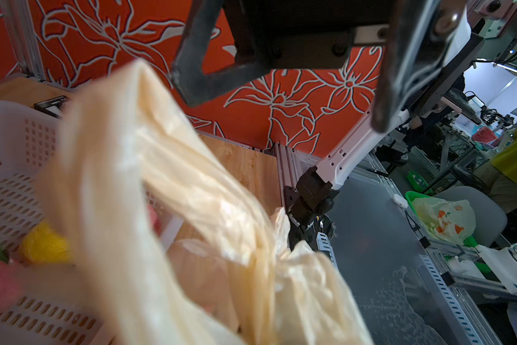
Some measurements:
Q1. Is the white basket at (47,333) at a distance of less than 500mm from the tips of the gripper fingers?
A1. Yep

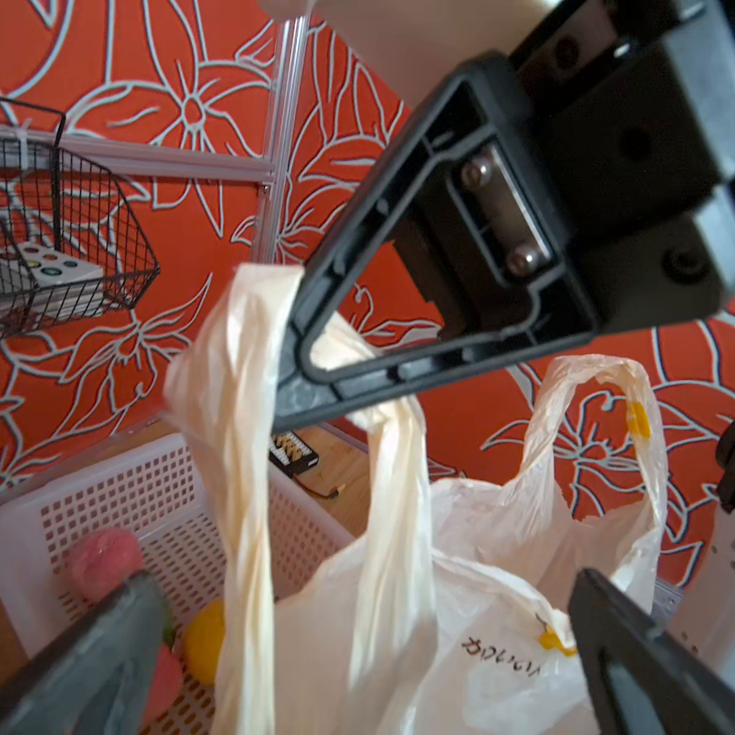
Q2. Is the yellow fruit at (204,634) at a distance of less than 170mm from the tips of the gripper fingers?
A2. Nope

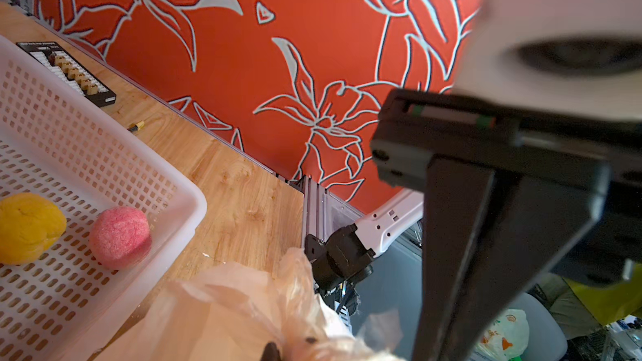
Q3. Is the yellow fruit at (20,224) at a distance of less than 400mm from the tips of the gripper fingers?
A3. Yep

